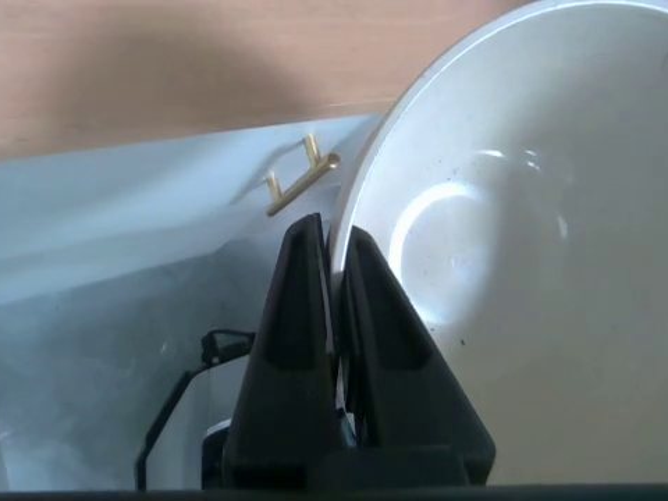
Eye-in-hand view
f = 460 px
<question>I'd like to know which is nearer the camera: the surface at (626, 457) or the surface at (70, 388).</question>
<answer>the surface at (626, 457)</answer>
<question>Roughly how far is the surface at (70, 388) from the surface at (539, 98) in the actual scene? A rough figure will do.</question>
<answer>88 cm</answer>
<question>Give an estimate of the distance between the surface at (10, 107) and the surface at (626, 457). A rough figure will do.</question>
<answer>23 cm</answer>
